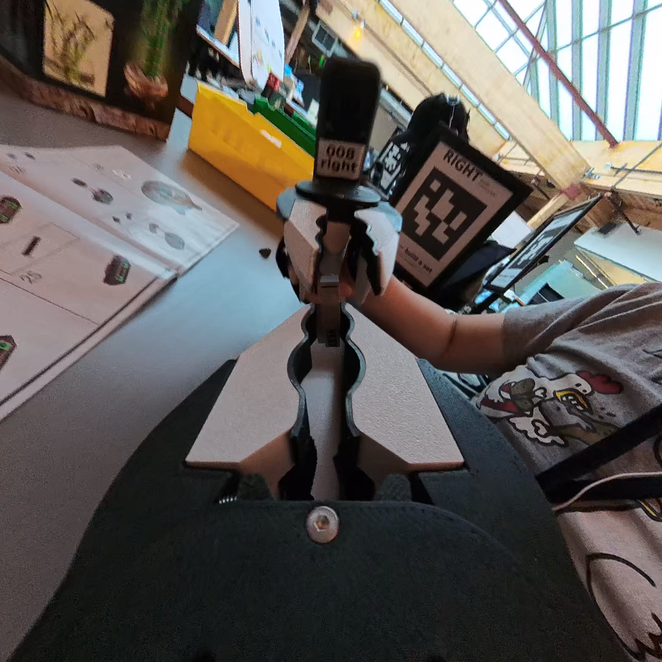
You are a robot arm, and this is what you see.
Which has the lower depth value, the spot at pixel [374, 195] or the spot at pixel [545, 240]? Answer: the spot at pixel [374, 195]
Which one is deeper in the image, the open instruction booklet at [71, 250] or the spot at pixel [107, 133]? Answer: the spot at pixel [107, 133]
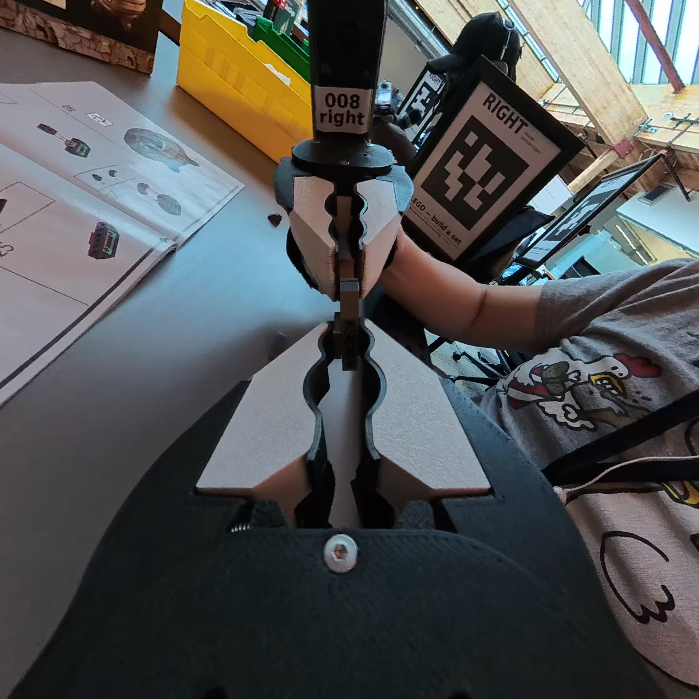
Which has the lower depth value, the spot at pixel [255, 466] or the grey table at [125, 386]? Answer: the spot at pixel [255, 466]
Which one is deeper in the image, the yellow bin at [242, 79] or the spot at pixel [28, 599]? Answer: the yellow bin at [242, 79]
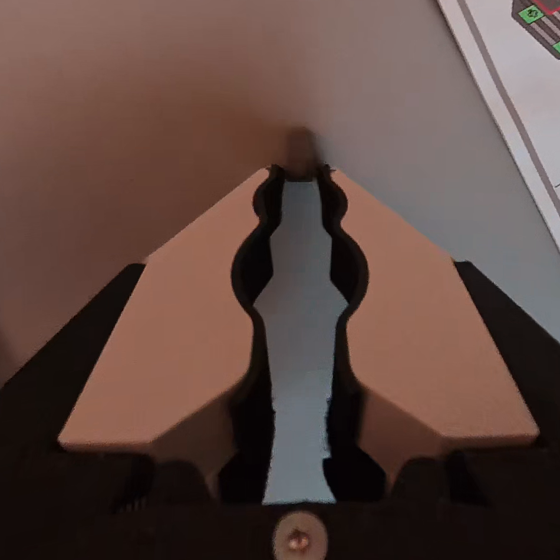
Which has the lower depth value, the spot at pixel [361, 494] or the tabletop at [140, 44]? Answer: the tabletop at [140, 44]
